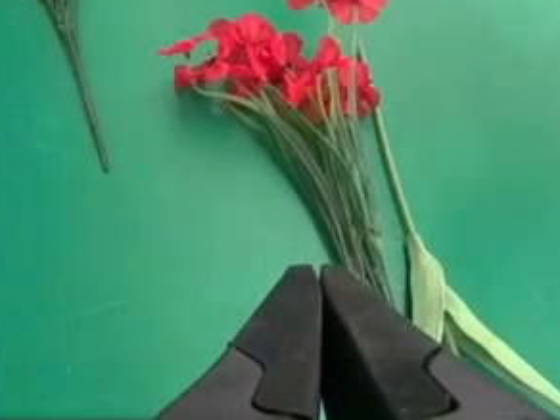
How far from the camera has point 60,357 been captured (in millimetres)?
312

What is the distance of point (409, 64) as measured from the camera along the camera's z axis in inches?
17.70

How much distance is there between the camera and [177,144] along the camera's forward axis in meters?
0.394

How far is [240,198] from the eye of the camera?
37.4 centimetres

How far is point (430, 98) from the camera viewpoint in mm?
431

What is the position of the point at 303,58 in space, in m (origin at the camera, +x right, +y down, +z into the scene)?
(0.016, -0.100, 0.407)

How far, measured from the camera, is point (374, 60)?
17.73 inches

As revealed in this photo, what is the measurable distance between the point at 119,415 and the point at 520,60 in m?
0.366

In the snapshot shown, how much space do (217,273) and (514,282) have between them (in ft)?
0.545

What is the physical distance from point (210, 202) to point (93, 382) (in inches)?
4.81

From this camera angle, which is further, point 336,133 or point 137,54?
point 137,54

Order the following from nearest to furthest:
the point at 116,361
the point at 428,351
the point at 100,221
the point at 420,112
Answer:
the point at 428,351
the point at 116,361
the point at 100,221
the point at 420,112

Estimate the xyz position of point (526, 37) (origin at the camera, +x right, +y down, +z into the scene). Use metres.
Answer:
(0.188, -0.132, 0.474)

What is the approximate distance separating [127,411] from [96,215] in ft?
0.382

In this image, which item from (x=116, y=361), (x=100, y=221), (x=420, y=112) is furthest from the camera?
(x=420, y=112)

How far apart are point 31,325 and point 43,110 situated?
15.3 cm

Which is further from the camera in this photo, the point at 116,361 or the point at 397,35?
the point at 397,35

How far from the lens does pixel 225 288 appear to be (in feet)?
1.116

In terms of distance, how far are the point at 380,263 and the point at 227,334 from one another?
9.2cm

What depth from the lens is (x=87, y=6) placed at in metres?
0.464

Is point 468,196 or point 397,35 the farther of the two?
point 397,35

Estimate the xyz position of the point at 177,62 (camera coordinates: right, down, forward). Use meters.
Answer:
(-0.073, -0.105, 0.437)

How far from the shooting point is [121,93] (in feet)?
1.368
